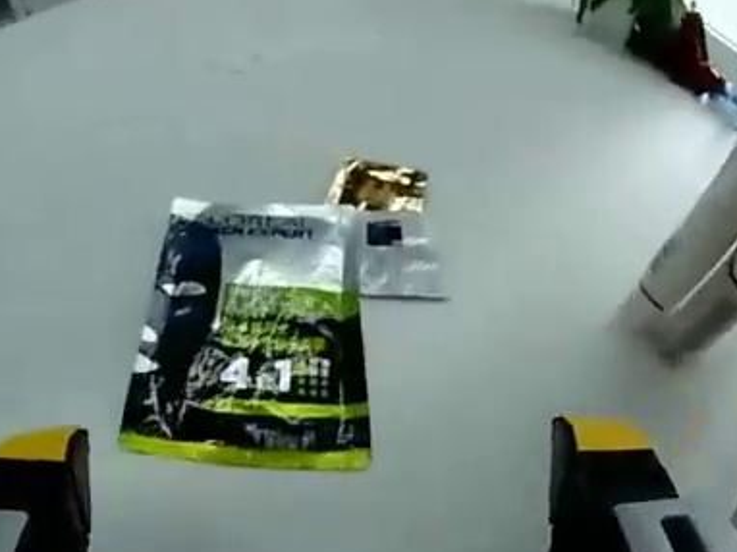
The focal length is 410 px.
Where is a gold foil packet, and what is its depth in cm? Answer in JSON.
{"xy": [367, 186], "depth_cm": 28.0}
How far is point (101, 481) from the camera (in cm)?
14.7
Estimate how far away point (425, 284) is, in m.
0.229
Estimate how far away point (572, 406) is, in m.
0.179
